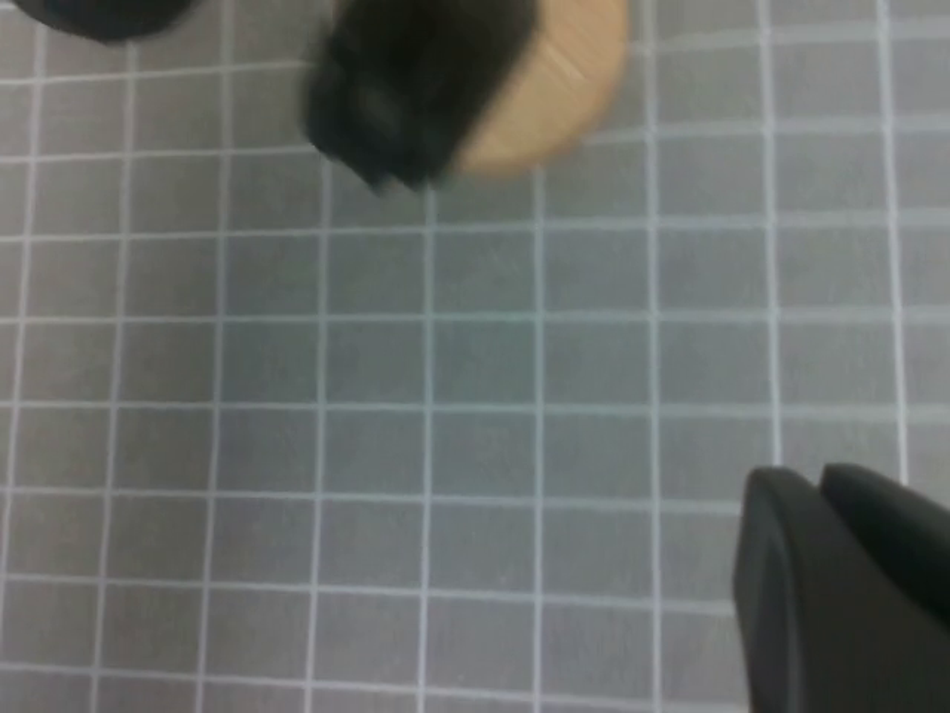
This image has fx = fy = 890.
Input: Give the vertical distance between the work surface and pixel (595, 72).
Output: Relative to the work surface, the height of pixel (595, 72) is 1.9cm.
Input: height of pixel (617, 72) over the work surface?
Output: Relative to the work surface, the height of pixel (617, 72) is 1.9cm.
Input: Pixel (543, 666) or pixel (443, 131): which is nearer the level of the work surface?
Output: The one that's lower is pixel (543, 666).
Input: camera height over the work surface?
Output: The camera is 38.5cm above the work surface.
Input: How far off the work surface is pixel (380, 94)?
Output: Measured up from the work surface, pixel (380, 94) is at 17.0cm.
